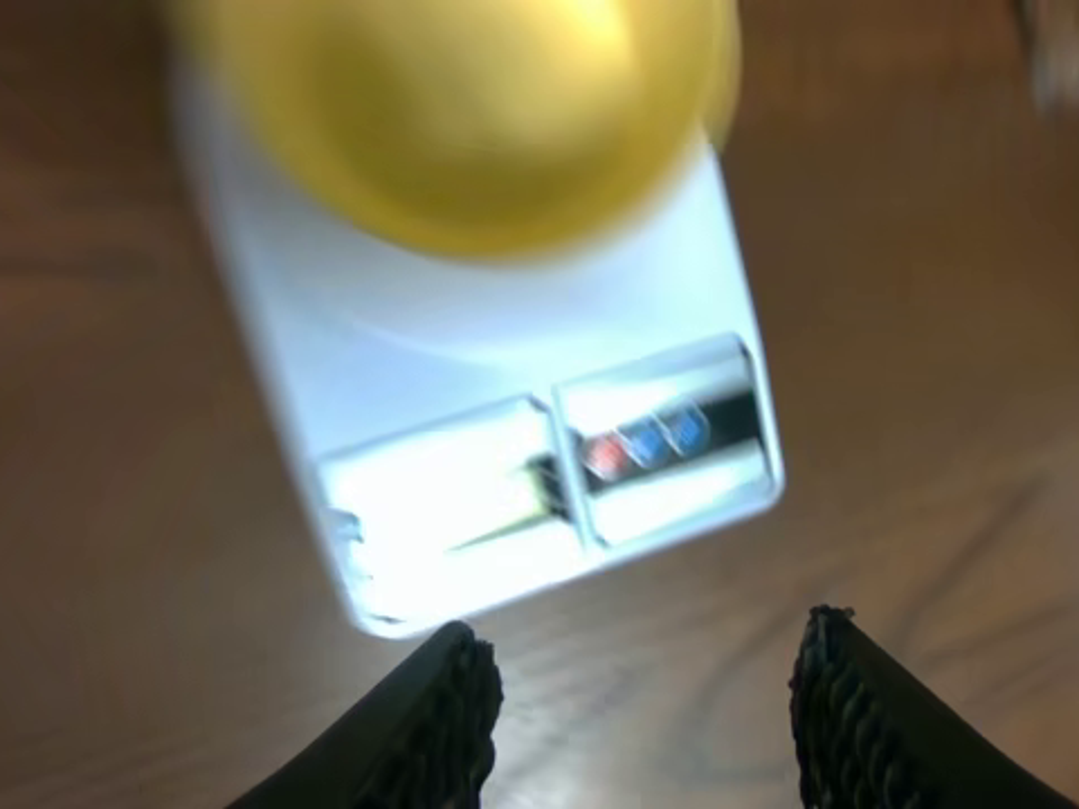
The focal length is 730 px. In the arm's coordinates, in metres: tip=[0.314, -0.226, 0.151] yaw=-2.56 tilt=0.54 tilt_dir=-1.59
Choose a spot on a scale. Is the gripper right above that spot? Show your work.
Scale: at (522, 412)
Spot straight below the gripper: (497, 501)
Offset right in the picture ≈ 0.007 m
Offset up in the picture ≈ 0.028 m
Picture right, in the arm's axes = (cos(yaw), sin(yaw)) = (cos(-2.56), sin(-2.56)) = (-0.836, -0.549)
Picture up, in the arm's axes = (-sin(yaw), cos(yaw)) = (0.549, -0.836)
Move = offset right * picture right + offset up * picture up = 0.007 * (-0.836, -0.549) + 0.028 * (0.549, -0.836) = (0.010, -0.027) m
Goal = tip + move = (0.314, -0.226) + (0.010, -0.027) = (0.324, -0.253) m
Distance to move = sqrt(0.010^2 + (-0.027)^2) = 0.029 m
Lined up (within 0.02 m)? 0.029 >= 0.02, so no
